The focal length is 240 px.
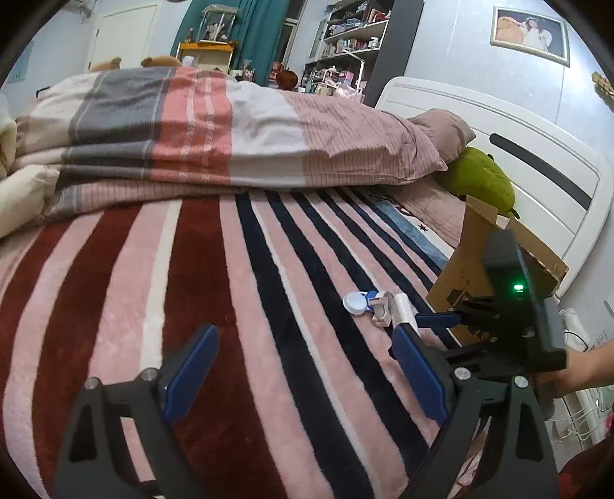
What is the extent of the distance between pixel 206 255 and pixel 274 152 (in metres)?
0.26

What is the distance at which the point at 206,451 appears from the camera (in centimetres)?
11.6

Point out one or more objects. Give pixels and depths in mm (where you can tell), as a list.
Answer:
- folded duvet (230, 131): 411 mm
- white headboard (537, 161)
- striped blanket (215, 292): 244 mm
- white gadget (359, 303): 273 mm
- open cardboard box (472, 261): 256 mm
- green plush (480, 180): 605 mm

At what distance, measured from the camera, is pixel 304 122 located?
1.562ft

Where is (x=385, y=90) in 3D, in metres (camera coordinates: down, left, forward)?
(-1.135, -0.532, 1.211)

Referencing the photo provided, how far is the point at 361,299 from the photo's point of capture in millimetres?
280

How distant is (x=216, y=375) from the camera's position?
0.17 meters

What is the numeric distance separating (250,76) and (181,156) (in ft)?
7.86

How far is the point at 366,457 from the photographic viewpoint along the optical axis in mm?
138

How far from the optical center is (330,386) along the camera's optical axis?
0.19m

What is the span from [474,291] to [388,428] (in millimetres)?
206

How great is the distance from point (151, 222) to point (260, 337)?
25.8 centimetres

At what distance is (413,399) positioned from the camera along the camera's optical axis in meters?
0.19

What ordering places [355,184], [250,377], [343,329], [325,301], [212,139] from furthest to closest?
[355,184] > [212,139] > [325,301] > [343,329] > [250,377]

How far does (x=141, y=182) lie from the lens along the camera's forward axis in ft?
1.08

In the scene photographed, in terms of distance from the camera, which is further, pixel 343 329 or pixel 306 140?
pixel 306 140

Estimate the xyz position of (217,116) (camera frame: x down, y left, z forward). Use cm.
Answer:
(-29.2, 18.0, 39.2)

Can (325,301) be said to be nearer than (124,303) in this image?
No
